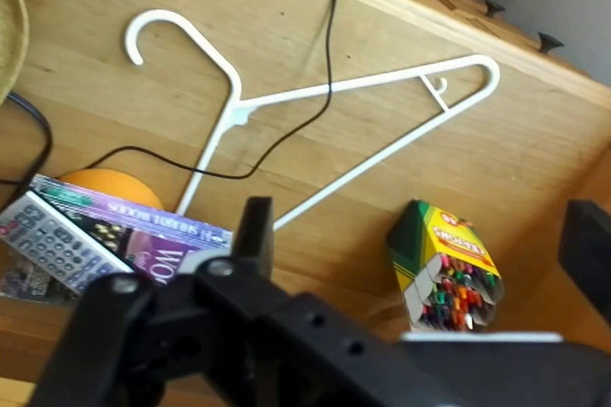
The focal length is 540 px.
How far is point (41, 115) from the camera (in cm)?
46.5
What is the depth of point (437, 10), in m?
0.46
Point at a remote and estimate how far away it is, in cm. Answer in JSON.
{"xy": [31, 225], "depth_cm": 41.3}
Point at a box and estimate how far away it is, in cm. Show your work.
Position in the image: (451, 283)
Opposite edges: (397, 279), (488, 253)
Size in the image = sqrt((488 - 397)^2 + (279 - 253)^2) = 95 px
Real size ≈ 9.1 cm
Depth = focal length * real size / size in the image = 540 * 9.1 / 95 = 51.7 cm
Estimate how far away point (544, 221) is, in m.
0.58
